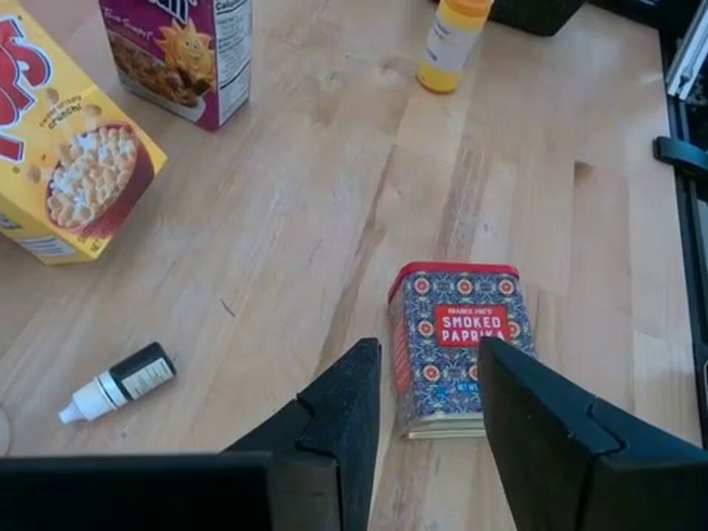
> From the camera's point of view, which is nearer: the point at <180, 170> or the small dropper bottle at <124, 382>? Answer in a sentence.
Measured from the camera, the closer of the point at <180, 170> and the small dropper bottle at <124, 382> is the small dropper bottle at <124, 382>.
> What's the camera's distance to the point at <540, 280>? [inches] Round it. Answer in a sentence.
Along the camera's viewing axis, the point at <540, 280> is 12 inches out.
> What is the distance between the red patterned paprika tin at <459, 347> and the small dropper bottle at <124, 382>, measured point to point? [inches] Round it. Answer in a sentence.
The straight-line distance between the red patterned paprika tin at <459, 347> and the small dropper bottle at <124, 382> is 6 inches.
> When you look at this photo, can you tell me which of the two, the point at <699, 255> or the red patterned paprika tin at <459, 347>, is positioned farther away from the camera that took it? Answer in a sentence.
Of the point at <699, 255> and the red patterned paprika tin at <459, 347>, the one sitting further away is the point at <699, 255>.
> I'm checking: the point at <140, 314> further than 20 inches from the camera?
No.
> Depth reading at the point at <496, 174>? [inches] Round it. Answer in a sentence.
The scene depth at the point at <496, 174> is 14 inches.
> Could you estimate how far the point at <9, 108> is from the camera? [inches] Round it. Answer in a sentence.
By my estimate, the point at <9, 108> is 8 inches from the camera.
> Range to the point at <385, 192>? [inches] Round it. Answer in a sentence.
The distance between the camera and the point at <385, 192> comes out to 13 inches.
